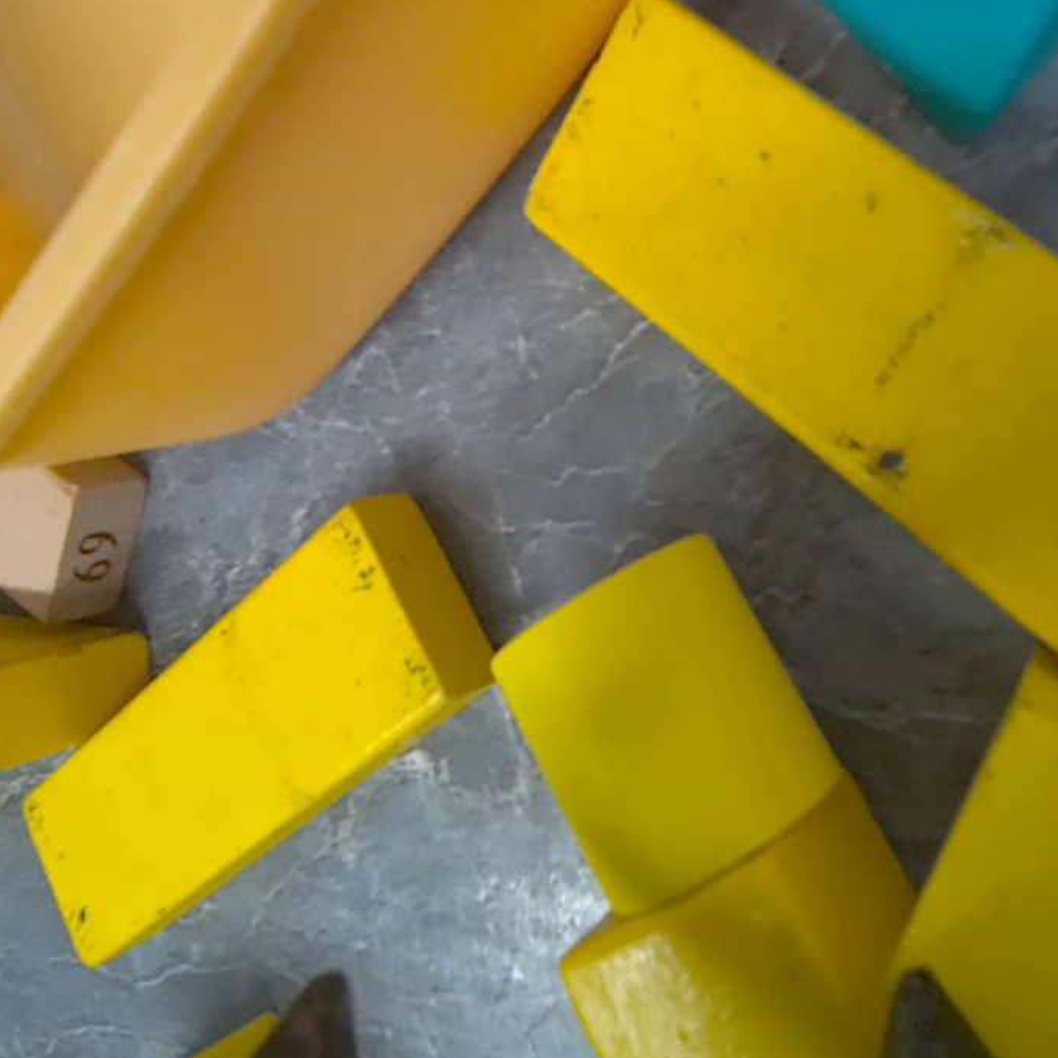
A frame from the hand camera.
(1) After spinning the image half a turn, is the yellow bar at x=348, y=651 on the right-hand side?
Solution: yes
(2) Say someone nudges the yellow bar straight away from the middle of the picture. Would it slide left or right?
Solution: left
